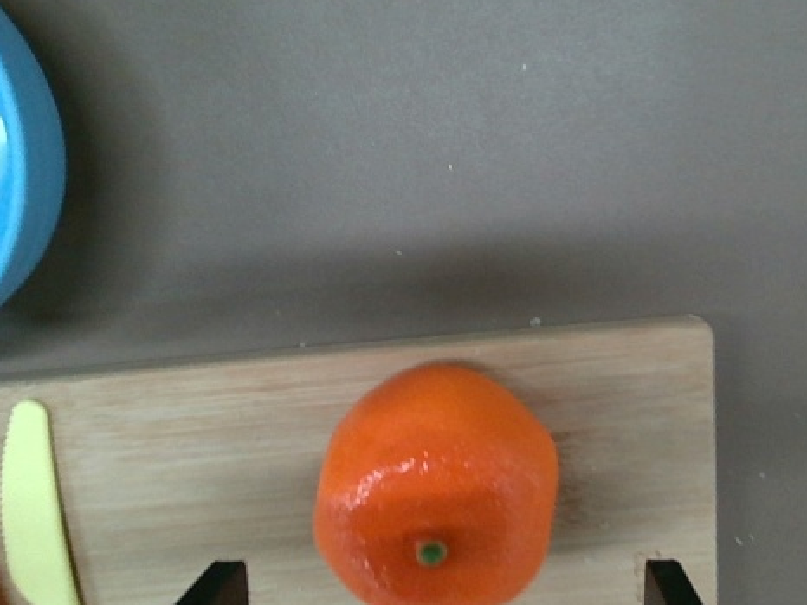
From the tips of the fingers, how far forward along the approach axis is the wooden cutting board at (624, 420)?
72mm.
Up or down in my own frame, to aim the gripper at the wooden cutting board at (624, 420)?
Up.
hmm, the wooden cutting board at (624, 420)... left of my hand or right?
Right.
